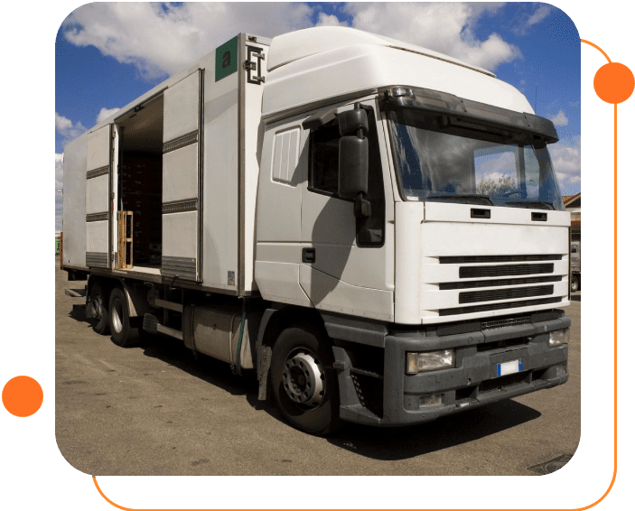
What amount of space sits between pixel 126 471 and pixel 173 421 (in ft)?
4.06

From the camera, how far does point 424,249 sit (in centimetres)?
439

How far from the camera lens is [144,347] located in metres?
9.83

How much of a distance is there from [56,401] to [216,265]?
2318 mm

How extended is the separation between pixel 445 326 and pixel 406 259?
674 millimetres

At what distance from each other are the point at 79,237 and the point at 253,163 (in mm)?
6615

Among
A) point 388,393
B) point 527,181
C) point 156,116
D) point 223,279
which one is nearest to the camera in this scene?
point 388,393

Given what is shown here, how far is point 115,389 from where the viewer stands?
6942 millimetres

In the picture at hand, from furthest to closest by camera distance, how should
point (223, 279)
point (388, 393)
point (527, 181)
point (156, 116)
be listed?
1. point (156, 116)
2. point (223, 279)
3. point (527, 181)
4. point (388, 393)

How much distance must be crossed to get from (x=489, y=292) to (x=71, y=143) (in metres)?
9.67

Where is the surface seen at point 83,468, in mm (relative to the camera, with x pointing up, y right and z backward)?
(-1701, -1870, -4559)

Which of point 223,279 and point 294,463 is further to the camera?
point 223,279

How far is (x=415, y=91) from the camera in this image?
4555mm

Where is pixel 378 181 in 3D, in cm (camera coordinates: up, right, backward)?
(60, 48, -456)

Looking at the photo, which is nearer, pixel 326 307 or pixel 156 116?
pixel 326 307

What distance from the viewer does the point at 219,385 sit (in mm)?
7230

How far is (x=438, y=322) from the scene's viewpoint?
4.49 m

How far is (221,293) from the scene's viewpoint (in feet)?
21.3

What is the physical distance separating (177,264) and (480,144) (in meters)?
4.11

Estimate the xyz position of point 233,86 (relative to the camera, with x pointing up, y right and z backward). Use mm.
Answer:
(1774, -880, -5975)

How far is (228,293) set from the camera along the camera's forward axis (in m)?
6.21

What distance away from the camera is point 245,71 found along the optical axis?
231 inches
